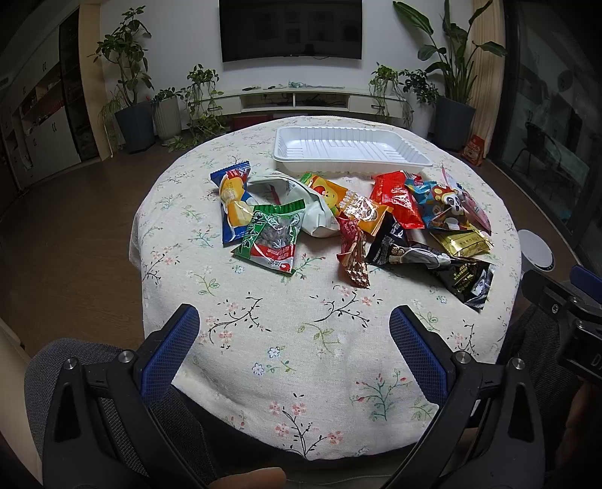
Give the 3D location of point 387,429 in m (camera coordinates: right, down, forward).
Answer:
(0.064, 0.130, 0.113)

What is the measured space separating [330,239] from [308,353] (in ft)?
0.426

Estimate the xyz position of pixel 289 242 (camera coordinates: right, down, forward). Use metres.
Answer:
(-0.005, 0.000, 0.228)

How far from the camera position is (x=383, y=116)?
6.517ft

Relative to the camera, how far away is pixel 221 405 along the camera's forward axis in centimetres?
14.2

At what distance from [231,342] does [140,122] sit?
8.449 ft

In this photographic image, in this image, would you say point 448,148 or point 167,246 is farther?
point 448,148

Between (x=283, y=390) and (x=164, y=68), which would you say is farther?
(x=164, y=68)

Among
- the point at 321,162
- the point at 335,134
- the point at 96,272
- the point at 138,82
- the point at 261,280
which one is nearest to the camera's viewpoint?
the point at 261,280

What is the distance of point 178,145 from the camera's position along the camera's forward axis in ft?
6.401

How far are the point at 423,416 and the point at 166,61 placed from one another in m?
2.961

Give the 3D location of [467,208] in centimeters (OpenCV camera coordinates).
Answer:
(22.9, -4.4, 24.6)

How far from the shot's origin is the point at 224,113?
6.408ft

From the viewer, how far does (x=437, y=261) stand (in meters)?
0.181

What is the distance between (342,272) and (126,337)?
91.1 cm

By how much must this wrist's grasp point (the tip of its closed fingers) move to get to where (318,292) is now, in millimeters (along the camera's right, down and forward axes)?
(21, 9, 69)

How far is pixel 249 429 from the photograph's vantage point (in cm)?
12.8

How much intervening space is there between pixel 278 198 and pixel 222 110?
84.09 inches

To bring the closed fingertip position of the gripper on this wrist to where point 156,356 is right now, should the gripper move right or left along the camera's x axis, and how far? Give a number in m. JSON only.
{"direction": "left", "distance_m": 0.048}

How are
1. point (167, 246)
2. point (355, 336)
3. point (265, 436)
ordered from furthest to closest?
point (167, 246) > point (355, 336) > point (265, 436)

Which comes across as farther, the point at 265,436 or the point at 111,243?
the point at 111,243

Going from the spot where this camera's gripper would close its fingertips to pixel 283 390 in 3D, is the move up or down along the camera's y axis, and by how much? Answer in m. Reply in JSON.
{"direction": "down", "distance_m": 0.068}

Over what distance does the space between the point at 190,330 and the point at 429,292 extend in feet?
0.662

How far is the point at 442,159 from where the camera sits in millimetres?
447

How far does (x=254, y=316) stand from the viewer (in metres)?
0.183

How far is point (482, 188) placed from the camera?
1.180ft

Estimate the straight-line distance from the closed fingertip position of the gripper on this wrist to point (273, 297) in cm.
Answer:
7.0
